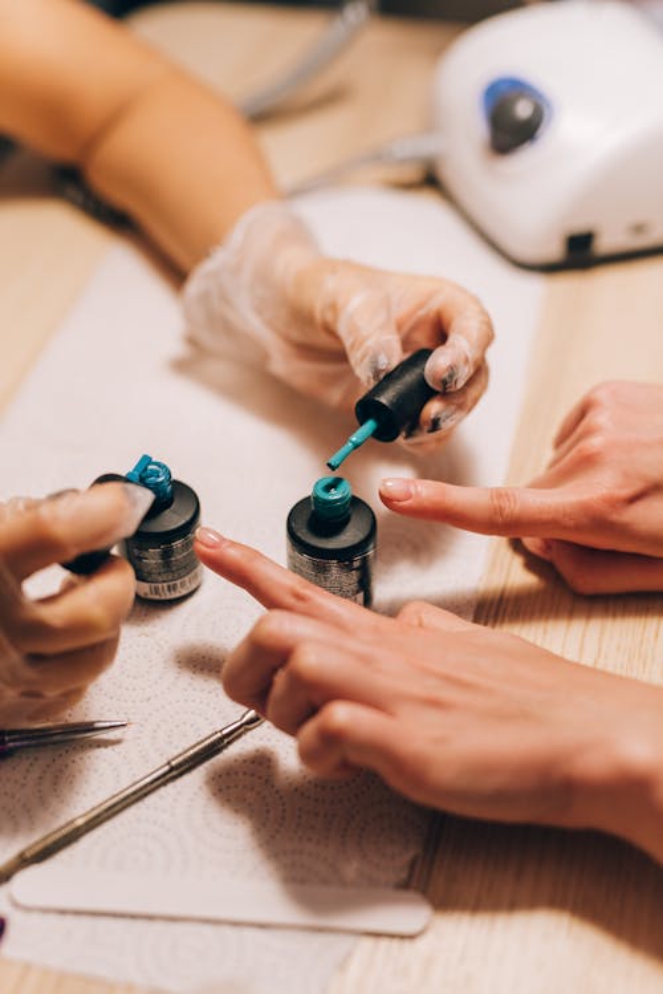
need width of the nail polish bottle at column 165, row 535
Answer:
Around 3 centimeters
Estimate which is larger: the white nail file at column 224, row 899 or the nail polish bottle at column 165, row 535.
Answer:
The white nail file
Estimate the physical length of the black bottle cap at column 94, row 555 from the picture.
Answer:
Around 4 centimeters
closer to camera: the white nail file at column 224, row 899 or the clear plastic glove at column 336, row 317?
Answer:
The white nail file
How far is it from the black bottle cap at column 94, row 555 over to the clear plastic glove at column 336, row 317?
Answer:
Around 20 centimeters
